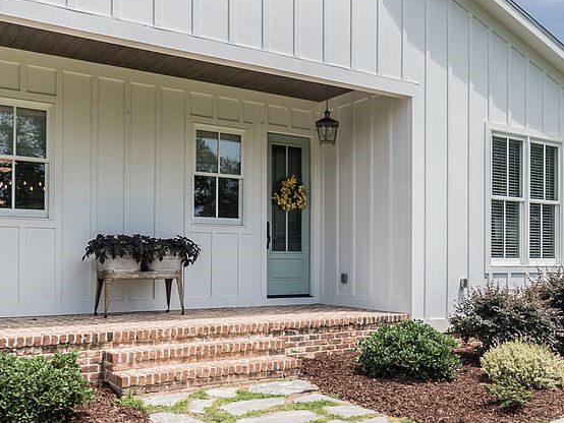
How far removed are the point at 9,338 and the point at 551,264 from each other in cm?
755

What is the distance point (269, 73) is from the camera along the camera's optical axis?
24.1ft

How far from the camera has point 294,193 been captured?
912 centimetres

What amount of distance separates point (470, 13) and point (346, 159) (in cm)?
262

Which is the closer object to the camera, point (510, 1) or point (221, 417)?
point (221, 417)

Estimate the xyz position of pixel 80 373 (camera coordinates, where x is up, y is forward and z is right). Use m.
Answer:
(-1.31, 5.16, -1.61)

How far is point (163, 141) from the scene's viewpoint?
323 inches

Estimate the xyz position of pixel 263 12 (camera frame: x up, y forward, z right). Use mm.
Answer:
(2112, 6886, -192)

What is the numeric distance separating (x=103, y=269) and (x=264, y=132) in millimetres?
3041

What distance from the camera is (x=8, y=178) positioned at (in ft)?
23.9

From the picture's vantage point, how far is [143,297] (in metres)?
7.94

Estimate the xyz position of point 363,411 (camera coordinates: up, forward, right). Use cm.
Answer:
(-165, 517, 68)

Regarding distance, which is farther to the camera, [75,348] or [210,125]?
[210,125]

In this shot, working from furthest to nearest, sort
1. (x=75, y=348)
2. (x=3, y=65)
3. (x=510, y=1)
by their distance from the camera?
(x=510, y=1), (x=3, y=65), (x=75, y=348)

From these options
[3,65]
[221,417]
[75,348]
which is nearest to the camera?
[221,417]

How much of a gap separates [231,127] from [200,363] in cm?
374

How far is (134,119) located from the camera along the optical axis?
8049mm

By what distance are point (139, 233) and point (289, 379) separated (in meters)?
2.87

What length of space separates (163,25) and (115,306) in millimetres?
3367

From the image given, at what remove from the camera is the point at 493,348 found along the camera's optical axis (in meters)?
6.84

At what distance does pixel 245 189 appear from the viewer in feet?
28.8

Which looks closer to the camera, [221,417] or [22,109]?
[221,417]

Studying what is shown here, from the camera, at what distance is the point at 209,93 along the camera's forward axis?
8579mm
